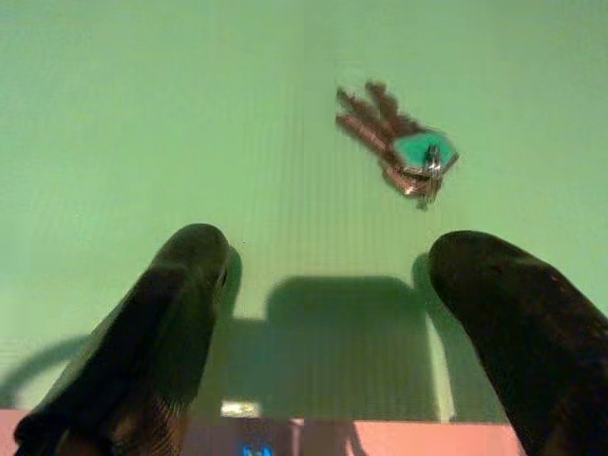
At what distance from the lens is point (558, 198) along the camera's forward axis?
134 millimetres

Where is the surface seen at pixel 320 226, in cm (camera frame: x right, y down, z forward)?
(0.6, 0.1, 12.7)

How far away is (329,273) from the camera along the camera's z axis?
4.70 inches

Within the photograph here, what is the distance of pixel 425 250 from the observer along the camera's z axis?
124 mm

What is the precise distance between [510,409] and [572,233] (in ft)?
0.262

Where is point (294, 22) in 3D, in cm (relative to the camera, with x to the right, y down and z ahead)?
(-0.3, -9.3, 17.7)

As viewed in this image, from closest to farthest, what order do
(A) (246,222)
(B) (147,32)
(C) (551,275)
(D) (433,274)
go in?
(C) (551,275)
(D) (433,274)
(A) (246,222)
(B) (147,32)

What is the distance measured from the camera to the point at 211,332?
8.6cm

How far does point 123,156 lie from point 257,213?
55mm

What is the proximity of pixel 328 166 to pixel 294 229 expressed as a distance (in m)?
0.028

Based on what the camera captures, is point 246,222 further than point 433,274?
Yes

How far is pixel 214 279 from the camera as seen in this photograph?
87mm

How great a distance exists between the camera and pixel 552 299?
0.217ft

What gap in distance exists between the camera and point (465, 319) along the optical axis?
8.8 centimetres

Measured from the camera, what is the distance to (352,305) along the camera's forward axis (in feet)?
0.376

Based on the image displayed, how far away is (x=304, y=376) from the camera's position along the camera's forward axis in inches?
4.15

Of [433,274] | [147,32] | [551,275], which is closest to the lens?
[551,275]

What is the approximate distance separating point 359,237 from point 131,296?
0.075 metres

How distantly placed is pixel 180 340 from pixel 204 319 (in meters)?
0.012

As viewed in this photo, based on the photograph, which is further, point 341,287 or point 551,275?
point 341,287

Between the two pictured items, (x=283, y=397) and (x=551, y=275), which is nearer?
(x=551, y=275)

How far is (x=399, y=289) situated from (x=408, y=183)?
0.037 m

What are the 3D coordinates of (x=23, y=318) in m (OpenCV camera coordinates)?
(-0.080, 0.027, 0.111)
